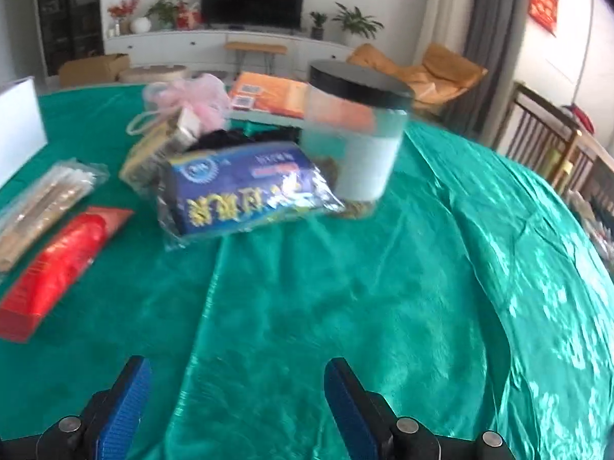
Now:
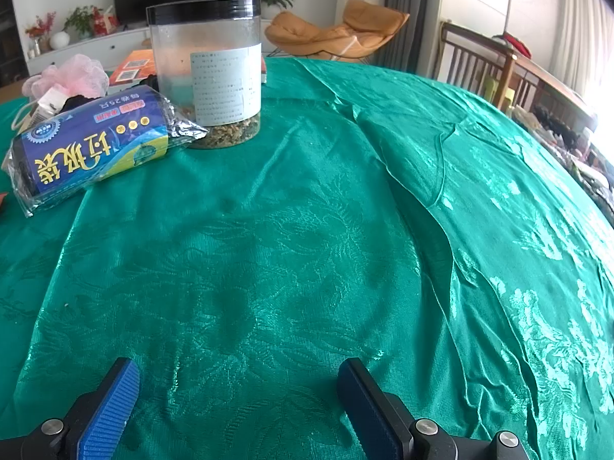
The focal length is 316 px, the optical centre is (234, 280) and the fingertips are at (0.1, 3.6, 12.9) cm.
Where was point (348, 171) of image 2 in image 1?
[445, 268]
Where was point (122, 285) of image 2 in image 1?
[272, 349]
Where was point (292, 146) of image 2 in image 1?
[405, 233]
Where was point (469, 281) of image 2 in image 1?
[515, 384]
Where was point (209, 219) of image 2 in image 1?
[344, 300]
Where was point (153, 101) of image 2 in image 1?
[305, 167]
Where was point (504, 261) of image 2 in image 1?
[541, 368]
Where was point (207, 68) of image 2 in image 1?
[357, 149]
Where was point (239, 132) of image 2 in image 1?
[364, 209]
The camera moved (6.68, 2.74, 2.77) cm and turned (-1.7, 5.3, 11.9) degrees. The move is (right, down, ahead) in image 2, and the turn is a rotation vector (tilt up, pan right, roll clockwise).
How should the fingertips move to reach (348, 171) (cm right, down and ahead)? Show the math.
In image 1: (445, 268)
Lens distortion: too large to triangulate
Estimated depth ~ 20.3 cm
Right of the camera ~ 8.0 cm
Down from the camera ~ -7.7 cm
From the fingertips = (right, down, depth) - fingertips = (8.0, -7.7, 20.3) - (0.1, 3.6, 12.9) = (7.9, -11.3, 7.4) cm
Is that point where the fingertips would close? no
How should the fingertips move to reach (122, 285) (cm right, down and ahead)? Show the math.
In image 1: (272, 349)
Lens distortion: small
Corrected for the turn = (272, 349) rotated by (1.7, -5.3, -11.9) degrees = (255, 333)
Disparity in x = 255 - 122 = 133 px
Pixels from centre = 255 - 234 = 21 px
Depth = (focal length * move right - pixels from centre * move ahead) / disparity = (316 * 6.68 - 21 * 2.77) / 133 = (2110.88 - 58.17) / 133 = 2052.71 / 133 = 15.4 cm
Right of the camera ~ -5.7 cm
Down from the camera ~ 0.3 cm
From the fingertips = (right, down, depth) - fingertips = (-5.7, 0.3, 15.4) - (0.1, 3.6, 12.9) = (-5.8, -3.3, 2.5) cm
Is that point where the fingertips would close? no
